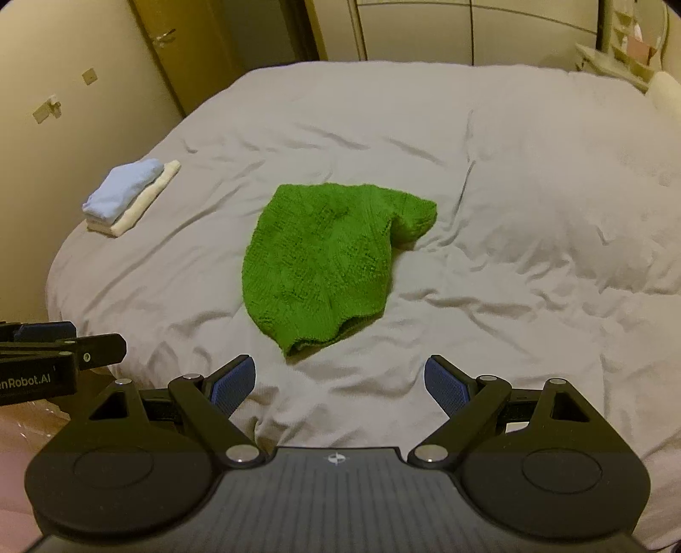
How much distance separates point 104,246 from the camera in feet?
2.35

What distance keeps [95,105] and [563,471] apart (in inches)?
85.93

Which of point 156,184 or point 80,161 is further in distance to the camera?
point 80,161

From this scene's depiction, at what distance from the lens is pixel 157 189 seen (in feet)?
2.67

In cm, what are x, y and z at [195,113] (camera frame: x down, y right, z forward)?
(-74.2, -60.0, 109.8)

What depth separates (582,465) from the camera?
1.64 inches

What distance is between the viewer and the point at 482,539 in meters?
0.03

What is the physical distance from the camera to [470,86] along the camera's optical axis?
2.683ft

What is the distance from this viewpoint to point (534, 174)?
18.95 inches

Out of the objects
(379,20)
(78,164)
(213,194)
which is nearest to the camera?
(213,194)

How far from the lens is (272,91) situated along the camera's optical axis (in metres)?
1.03

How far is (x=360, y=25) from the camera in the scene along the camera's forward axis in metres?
1.62

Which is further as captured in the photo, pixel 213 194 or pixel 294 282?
pixel 213 194

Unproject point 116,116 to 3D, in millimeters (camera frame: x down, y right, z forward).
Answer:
(-1055, -1347, 1378)

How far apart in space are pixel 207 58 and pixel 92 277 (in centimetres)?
191.9

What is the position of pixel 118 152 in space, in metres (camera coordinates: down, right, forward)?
(-0.852, -1.358, 1.489)

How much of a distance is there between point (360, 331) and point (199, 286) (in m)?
0.32

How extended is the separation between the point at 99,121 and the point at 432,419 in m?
2.13

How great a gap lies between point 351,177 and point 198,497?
67.9 cm

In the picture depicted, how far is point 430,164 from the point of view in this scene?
2.094ft

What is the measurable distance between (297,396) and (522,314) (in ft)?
1.12

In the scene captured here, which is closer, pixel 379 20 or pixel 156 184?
pixel 156 184

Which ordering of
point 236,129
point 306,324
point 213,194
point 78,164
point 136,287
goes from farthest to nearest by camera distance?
point 78,164, point 236,129, point 213,194, point 136,287, point 306,324
